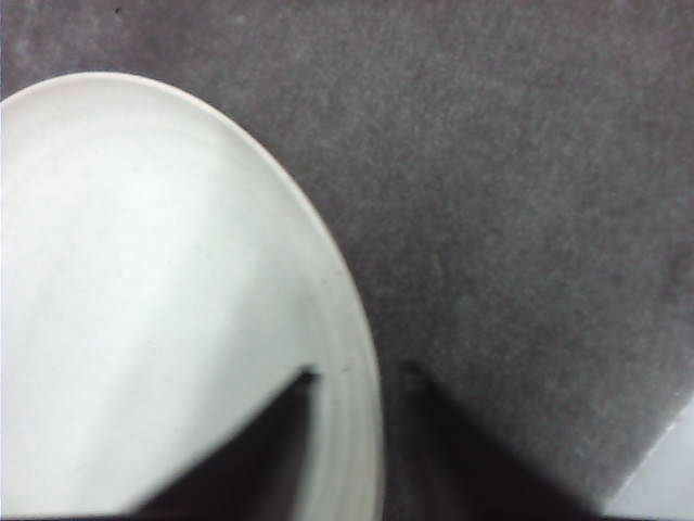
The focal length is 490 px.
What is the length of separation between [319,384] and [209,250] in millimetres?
63

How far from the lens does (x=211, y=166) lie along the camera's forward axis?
0.497 ft

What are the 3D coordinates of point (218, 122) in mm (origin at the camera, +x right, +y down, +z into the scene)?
(-45, -43, 155)

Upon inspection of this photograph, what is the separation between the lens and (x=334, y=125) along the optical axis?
14.6 cm

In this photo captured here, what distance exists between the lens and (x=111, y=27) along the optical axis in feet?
0.59

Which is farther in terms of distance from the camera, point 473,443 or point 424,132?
point 424,132

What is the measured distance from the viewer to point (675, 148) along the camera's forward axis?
0.372 ft

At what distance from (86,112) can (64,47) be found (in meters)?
0.04

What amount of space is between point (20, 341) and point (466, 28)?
0.592ft

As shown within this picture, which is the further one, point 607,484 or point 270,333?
point 270,333

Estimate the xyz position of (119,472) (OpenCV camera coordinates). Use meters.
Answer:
(-0.077, 0.068, 0.158)

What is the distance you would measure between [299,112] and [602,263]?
0.310ft

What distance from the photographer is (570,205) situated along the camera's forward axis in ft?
0.40

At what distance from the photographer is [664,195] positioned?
0.375 ft

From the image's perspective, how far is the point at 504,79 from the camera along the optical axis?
0.421 feet

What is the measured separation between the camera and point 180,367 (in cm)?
15.2

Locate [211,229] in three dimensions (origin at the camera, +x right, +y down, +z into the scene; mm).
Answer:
(-45, -9, 150)

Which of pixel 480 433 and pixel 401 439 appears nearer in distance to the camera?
pixel 480 433

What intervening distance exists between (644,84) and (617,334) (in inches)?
2.34

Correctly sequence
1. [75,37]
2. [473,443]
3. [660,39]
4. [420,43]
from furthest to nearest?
[75,37]
[420,43]
[660,39]
[473,443]

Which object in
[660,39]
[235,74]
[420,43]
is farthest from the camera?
[235,74]

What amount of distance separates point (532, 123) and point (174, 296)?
0.12 metres

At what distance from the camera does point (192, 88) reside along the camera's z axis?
0.539 feet
